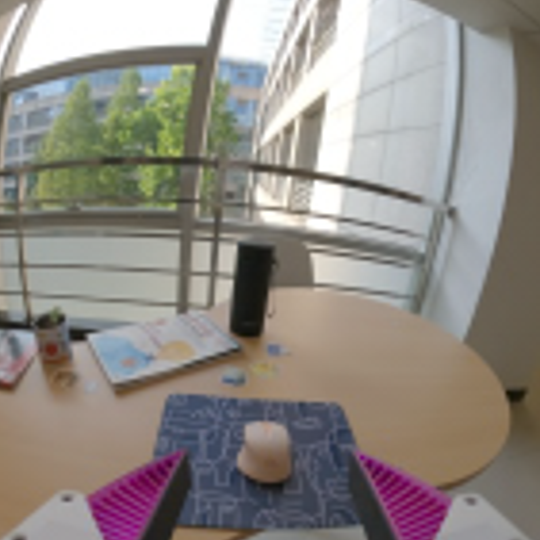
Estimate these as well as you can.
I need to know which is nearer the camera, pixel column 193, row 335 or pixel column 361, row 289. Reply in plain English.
Pixel column 193, row 335.
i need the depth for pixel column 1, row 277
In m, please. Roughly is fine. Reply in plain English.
Around 1.8 m.
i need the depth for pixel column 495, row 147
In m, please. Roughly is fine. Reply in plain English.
Roughly 1.5 m.
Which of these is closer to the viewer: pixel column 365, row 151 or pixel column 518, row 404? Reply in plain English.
Going with pixel column 518, row 404.
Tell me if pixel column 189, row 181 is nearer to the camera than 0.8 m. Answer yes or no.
no
